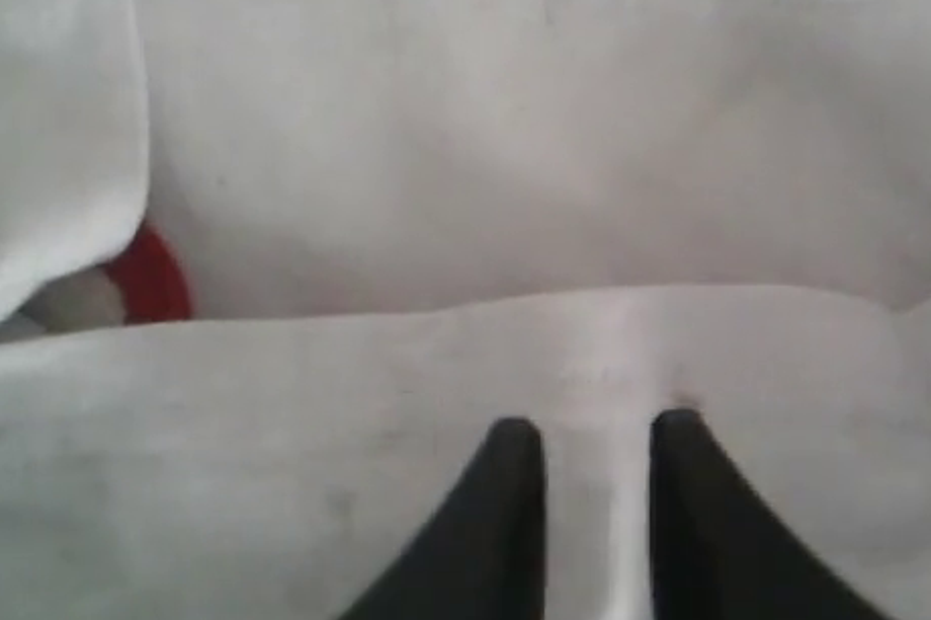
Q: left or right for the white T-shirt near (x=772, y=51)
A: right
Q: How much more must the gripper move forward for its fingers to be level with the white T-shirt in cm?
A: Close to 5.3cm.
Q: How far vertically does the white T-shirt sit from the gripper's forward line, in the gripper's own frame in cm?
A: 4.4cm up relative to the gripper axis.
